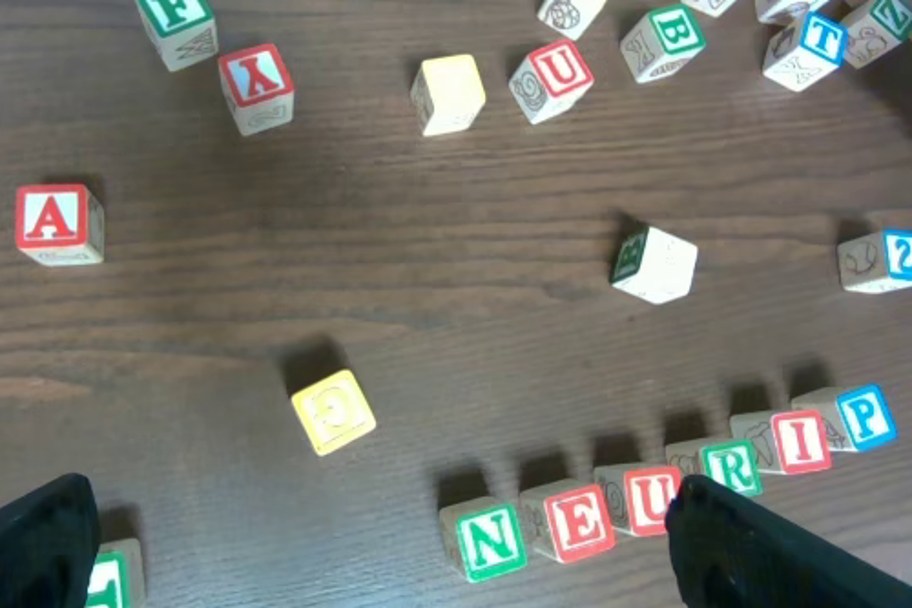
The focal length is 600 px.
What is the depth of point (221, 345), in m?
0.297
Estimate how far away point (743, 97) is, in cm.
38.3
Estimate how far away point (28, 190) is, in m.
0.267
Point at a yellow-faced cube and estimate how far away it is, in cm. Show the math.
Position in the image: (334, 415)
Edges: (319, 382), (349, 442)
Size in the image = √((349 − 319)² + (442 − 382)²) = 67 px
Real size ≈ 3.0 cm
Distance from the camera = focal length × real size / size in the image = 600 × 3.0 / 67 = 26.9 cm
